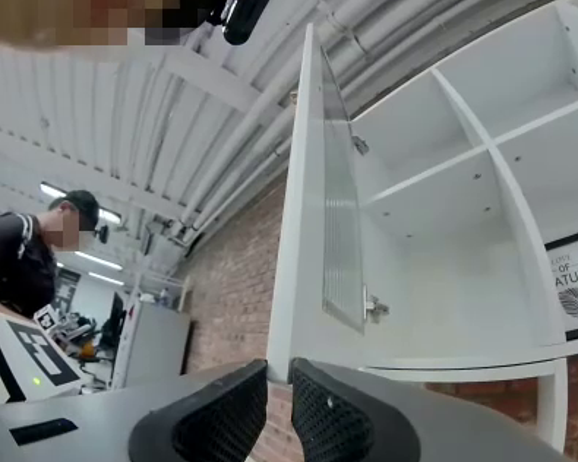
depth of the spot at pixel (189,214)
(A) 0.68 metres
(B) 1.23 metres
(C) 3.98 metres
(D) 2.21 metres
D
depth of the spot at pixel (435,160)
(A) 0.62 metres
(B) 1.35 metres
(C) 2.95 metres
A
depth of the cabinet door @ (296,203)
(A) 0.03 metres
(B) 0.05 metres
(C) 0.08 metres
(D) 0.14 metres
D
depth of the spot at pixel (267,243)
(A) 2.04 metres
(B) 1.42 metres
B
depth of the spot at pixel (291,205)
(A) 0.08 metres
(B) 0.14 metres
B
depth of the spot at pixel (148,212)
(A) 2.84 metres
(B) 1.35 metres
A
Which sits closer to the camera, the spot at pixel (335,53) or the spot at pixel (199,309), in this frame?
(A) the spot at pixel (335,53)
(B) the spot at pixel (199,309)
A
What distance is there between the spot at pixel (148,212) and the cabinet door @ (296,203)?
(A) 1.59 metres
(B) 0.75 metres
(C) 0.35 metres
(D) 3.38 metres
D
